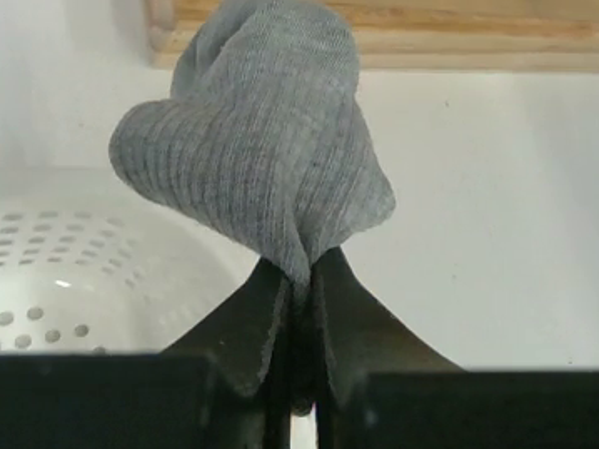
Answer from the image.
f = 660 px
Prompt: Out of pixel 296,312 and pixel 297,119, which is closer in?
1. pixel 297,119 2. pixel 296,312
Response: 2

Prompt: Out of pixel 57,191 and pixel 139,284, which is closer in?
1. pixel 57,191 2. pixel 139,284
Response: 1

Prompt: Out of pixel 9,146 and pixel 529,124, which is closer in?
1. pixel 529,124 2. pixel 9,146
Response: 2

